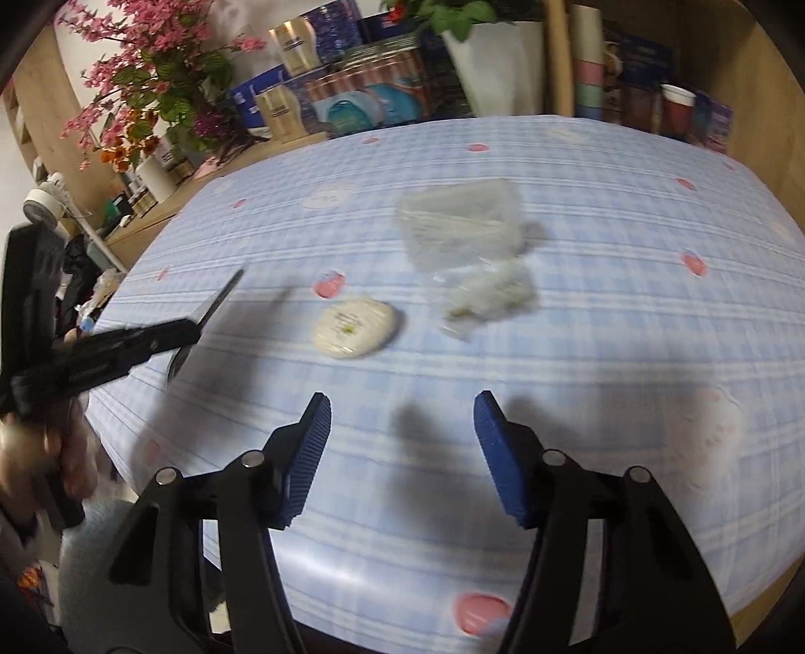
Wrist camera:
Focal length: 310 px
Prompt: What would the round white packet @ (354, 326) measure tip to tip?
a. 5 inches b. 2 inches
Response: b

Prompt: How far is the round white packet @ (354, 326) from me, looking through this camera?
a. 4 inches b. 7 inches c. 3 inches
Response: b

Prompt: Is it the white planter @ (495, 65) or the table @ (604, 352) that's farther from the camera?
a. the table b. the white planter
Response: b

